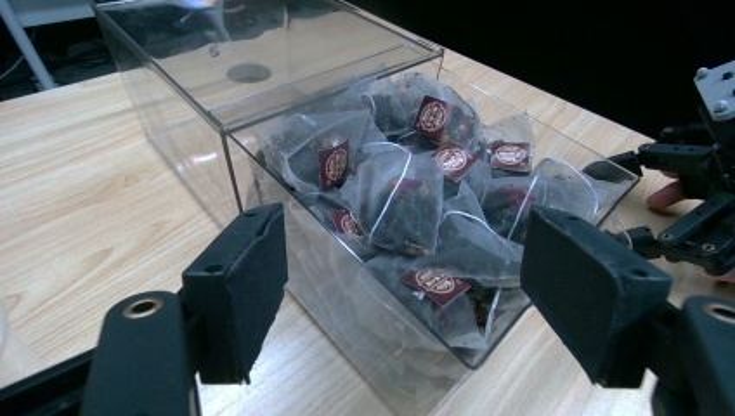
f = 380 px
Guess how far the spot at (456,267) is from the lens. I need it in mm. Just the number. 147
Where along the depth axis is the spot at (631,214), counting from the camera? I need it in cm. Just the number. 31
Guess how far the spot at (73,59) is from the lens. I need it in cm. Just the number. 161
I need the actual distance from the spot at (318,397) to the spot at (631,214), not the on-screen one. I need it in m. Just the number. 0.29
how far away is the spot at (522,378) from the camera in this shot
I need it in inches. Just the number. 8
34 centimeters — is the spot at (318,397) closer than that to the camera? yes
